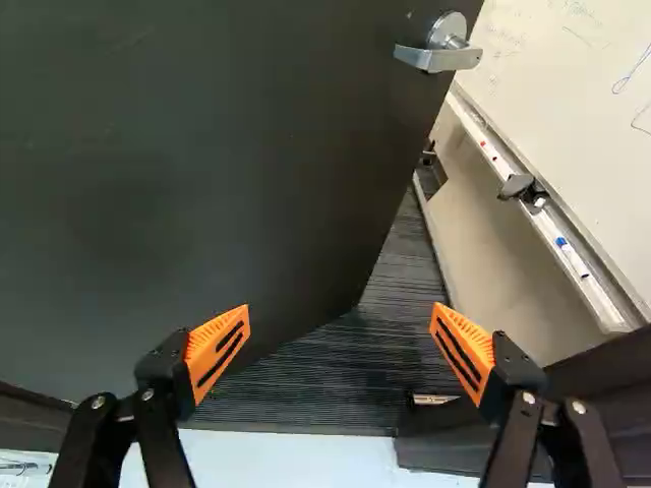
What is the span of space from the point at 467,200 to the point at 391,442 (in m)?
1.22

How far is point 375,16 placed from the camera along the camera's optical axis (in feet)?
1.10

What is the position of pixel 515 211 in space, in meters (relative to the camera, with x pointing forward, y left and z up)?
(1.017, -0.768, 0.183)

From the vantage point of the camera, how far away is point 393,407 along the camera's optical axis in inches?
37.81

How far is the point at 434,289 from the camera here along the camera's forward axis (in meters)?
1.33

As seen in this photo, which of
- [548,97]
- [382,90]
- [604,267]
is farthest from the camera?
[548,97]

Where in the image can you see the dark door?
(204,183)

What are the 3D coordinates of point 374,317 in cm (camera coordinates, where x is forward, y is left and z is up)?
(118.3, -19.8, -30.7)

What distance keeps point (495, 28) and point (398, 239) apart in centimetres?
105.1

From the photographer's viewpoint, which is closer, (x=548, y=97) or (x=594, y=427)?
(x=594, y=427)

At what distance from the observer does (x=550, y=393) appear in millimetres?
358

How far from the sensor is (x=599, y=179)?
0.56 metres

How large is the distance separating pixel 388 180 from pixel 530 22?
2.727ft

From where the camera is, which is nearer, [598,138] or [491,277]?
[598,138]

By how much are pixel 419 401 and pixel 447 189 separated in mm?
1250

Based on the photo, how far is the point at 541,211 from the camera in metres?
0.71

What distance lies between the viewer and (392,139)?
528mm

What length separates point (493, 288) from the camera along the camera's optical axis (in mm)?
1061
